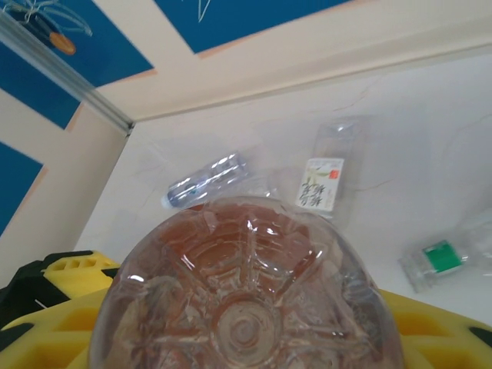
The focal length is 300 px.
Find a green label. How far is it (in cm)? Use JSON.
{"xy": [441, 254], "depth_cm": 31.2}
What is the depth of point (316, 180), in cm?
42.9
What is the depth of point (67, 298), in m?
0.243
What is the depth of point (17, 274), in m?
0.242
